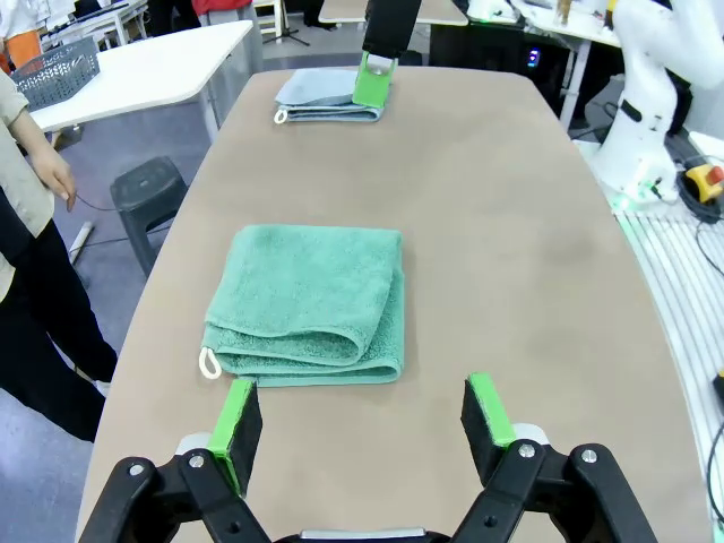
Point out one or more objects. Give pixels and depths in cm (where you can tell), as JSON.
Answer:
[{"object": "black stool", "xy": [145, 187], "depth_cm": 131.8}, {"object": "dark mesh basket", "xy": [52, 70]}, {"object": "table", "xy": [362, 424], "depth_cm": 33.5}]

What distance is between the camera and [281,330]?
14.42 inches

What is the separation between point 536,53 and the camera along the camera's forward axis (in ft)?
7.127

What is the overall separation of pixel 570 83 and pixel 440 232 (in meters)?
1.767

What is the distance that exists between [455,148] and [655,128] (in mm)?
423

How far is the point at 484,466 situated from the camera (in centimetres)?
10.7

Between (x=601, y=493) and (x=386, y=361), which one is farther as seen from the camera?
(x=386, y=361)

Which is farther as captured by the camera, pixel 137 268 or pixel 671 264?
pixel 137 268

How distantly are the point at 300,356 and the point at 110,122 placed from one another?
3.151 meters

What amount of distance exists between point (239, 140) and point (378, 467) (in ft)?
1.733

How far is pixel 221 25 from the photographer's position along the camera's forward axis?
114.8 cm

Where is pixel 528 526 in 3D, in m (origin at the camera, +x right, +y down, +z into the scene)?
(0.136, 0.199, 0.270)

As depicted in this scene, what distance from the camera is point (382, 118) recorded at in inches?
25.38

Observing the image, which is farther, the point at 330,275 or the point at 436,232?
the point at 436,232

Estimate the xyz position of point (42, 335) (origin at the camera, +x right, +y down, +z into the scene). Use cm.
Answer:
(-67.7, 11.9, 68.2)

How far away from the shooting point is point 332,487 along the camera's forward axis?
0.302 m

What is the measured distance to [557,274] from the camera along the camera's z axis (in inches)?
16.94

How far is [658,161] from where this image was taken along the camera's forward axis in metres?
0.652
